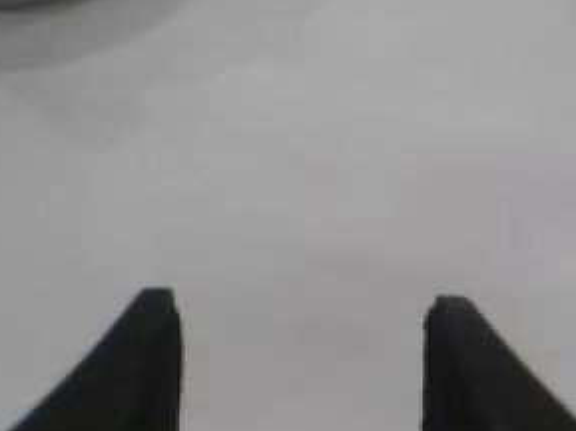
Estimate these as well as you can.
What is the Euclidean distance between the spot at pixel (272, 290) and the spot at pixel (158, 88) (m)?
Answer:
The spot at pixel (272, 290) and the spot at pixel (158, 88) are 0.100 metres apart.
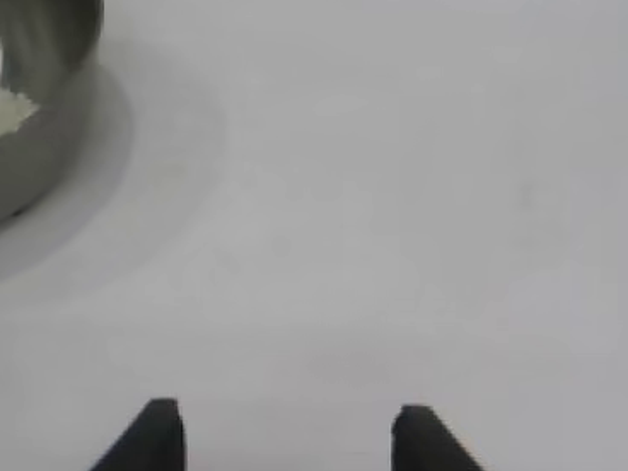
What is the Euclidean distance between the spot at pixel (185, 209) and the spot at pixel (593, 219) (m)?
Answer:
The spot at pixel (185, 209) and the spot at pixel (593, 219) are 0.166 metres apart.
